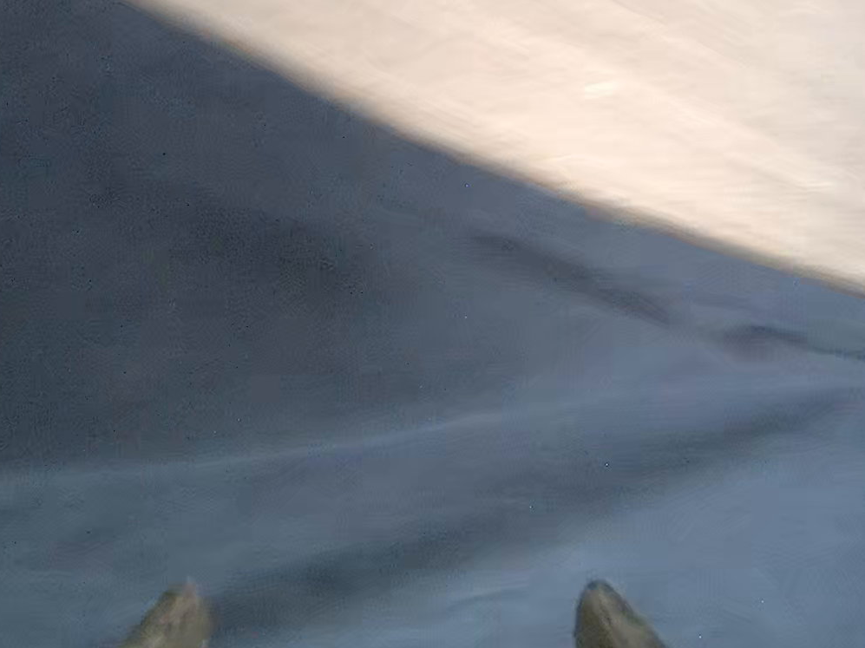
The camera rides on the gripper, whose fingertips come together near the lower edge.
How far must the arm move sideways so the gripper is aligned with the navy cloth at column 163, row 331?
a: right 53 millimetres
b: left 53 millimetres

b

Is the navy cloth at column 163, row 331 beyond where the jaws end up after a 30 millimetres advance along their pointing direction?
a: Yes
b: No

a

Relative to the claw's center line in the wrist camera, how far up or down is the navy cloth at column 163, row 331, in mm?

Up 13 millimetres.

